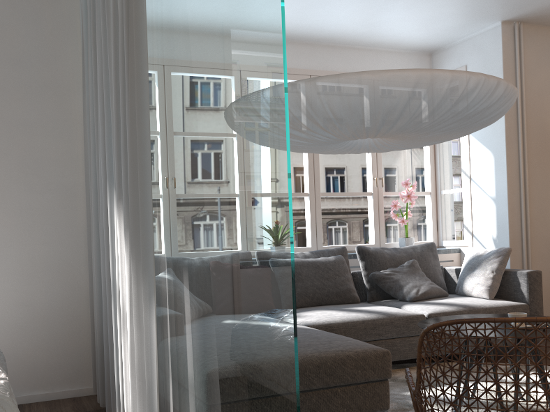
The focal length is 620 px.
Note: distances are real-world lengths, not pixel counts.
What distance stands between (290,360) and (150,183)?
1.19m

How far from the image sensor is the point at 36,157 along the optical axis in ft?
12.8

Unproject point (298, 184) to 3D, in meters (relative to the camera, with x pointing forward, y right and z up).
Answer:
(55.33, 2.07, 1.90)

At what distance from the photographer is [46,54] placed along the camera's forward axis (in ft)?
13.0

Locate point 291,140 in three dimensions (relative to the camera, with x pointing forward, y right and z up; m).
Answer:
(3.09, 0.08, 0.32)

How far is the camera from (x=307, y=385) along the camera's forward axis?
2849 mm

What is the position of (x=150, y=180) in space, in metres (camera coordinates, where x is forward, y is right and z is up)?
(2.40, -0.49, 0.10)

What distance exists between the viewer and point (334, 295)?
4.77 metres

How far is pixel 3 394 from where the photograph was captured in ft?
6.46

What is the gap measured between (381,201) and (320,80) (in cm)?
358

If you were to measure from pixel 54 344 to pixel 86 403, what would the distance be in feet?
1.44

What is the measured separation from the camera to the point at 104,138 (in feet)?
10.3

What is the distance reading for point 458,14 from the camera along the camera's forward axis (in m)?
5.33

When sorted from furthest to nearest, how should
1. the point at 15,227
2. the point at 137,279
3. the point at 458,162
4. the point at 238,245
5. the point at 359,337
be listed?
the point at 458,162, the point at 359,337, the point at 15,227, the point at 137,279, the point at 238,245

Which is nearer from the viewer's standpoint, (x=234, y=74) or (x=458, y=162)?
(x=234, y=74)

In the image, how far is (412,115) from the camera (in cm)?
273

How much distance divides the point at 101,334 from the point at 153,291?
4.15ft

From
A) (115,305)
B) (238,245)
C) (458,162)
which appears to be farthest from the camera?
(458,162)

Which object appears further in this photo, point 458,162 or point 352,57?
point 458,162

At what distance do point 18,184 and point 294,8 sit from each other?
8.32 ft

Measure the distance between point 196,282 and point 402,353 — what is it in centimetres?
253

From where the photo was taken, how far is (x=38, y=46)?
3.95 m

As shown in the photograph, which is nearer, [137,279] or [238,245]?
[238,245]
